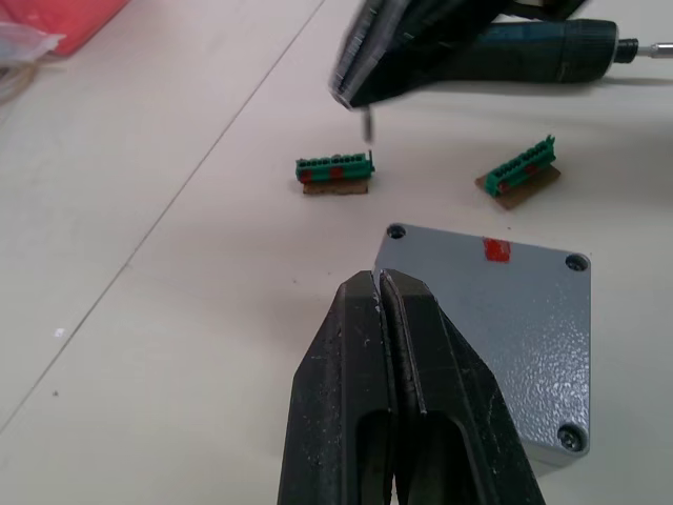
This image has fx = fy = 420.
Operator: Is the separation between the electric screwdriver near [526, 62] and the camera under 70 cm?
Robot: Yes.
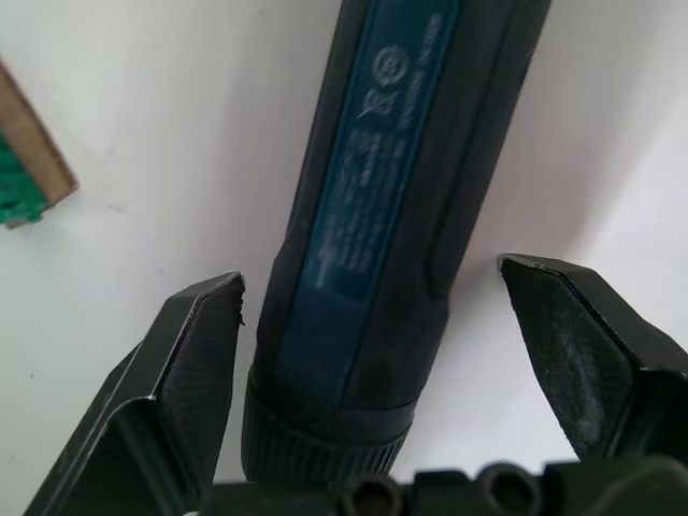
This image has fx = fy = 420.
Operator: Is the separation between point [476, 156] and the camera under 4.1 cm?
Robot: No.
